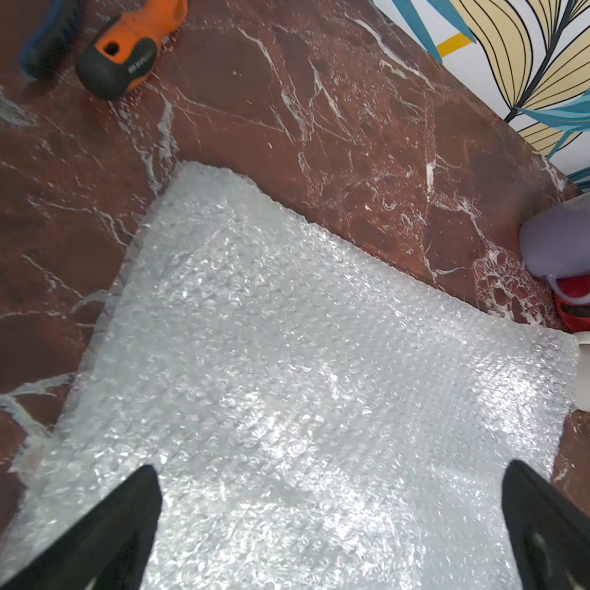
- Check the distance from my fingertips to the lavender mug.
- 41.4 cm
